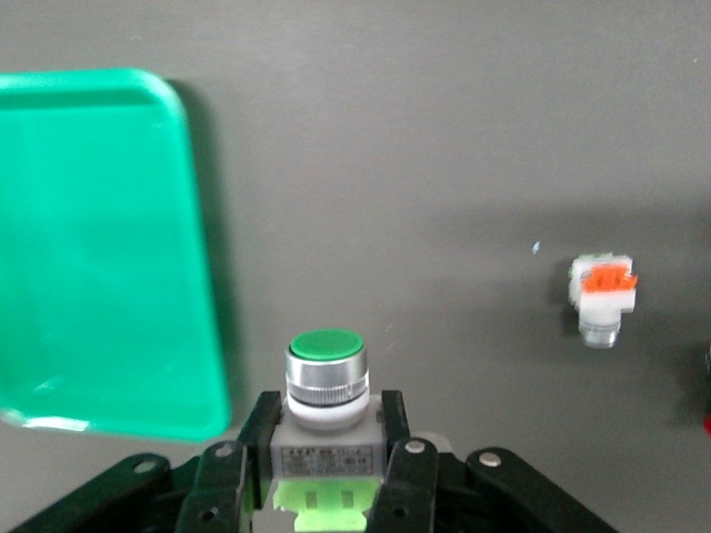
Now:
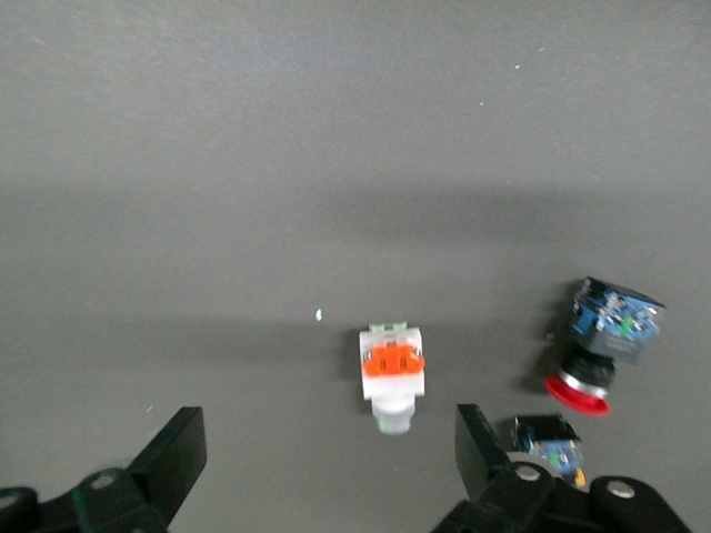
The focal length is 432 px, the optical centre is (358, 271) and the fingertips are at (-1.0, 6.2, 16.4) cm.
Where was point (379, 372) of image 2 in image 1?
[595, 288]
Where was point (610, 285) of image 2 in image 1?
out of view
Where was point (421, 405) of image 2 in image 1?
[625, 323]
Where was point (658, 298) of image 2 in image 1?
out of view
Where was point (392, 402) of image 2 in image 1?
[603, 317]
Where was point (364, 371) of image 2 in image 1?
[581, 289]
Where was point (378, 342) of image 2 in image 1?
[594, 264]
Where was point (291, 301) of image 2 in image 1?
[512, 237]
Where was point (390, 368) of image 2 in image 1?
[605, 285]
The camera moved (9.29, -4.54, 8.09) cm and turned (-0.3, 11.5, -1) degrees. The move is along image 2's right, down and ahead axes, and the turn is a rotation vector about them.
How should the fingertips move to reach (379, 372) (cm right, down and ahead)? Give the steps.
Match in image 1: (595, 288)
Lens distortion: small
With the camera's turn undone = (595, 288) rotated by (0.3, -11.5, 1) degrees = (492, 288)
Shift in x = 492 - 379 = 113 px
Pixels from centre = 492 - 358 = 134 px
Depth = (focal length · move right - pixels from centre · move ahead) / shift = (432 · 9.29 - 134 · 8.09) / 113 = (4013.28 - 1084.06) / 113 = 2929.22 / 113 = 25.9 cm
Right of the camera = (x - centre x) · depth / focal length = (379 - 358) · 25.9 / 432 = 1.3 cm
Down from the camera = (y - centre y) · depth / focal length = (372 - 271) · 25.9 / 432 = 6.1 cm
Offset = (right, down, depth) - fingertips = (1.3, 6.1, 25.9) - (-1.0, 6.2, 16.4) = (2.3, -0.1, 9.5) cm
Is that point where the fingertips would close? no
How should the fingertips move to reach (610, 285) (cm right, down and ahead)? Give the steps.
Match in image 1: out of view, so can't triangulate
Depth by eye ≈ 25.5 cm
Right of the camera = (x - centre x) · depth / focal length = (610 - 358) · 25.5 / 432 = 14.9 cm
Down from the camera = (y - centre y) · depth / focal length = (285 - 271) · 25.5 / 432 = 0.8 cm
Offset = (right, down, depth) - fingertips = (14.9, 0.8, 25.5) - (-1.0, 6.2, 16.4) = (15.9, -5.4, 9.1) cm
Is that point where the fingertips would close? no
